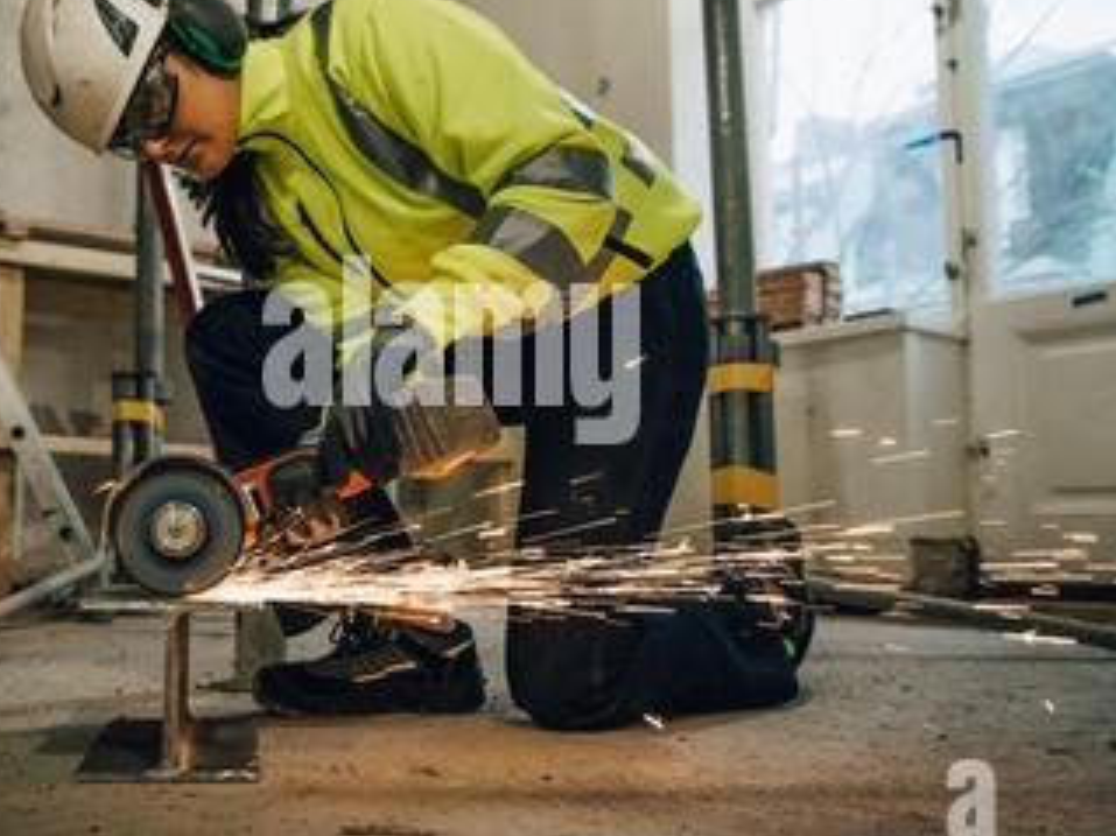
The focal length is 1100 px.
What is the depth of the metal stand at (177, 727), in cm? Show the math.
Endpoints: (76, 770), (260, 770)
Real size ~ 23.1 cm
Size in pixels = 260 - 76 = 184 px
Depth = focal length * real size / size in pixels = 1100 * 23.1 / 184 = 138.1 cm
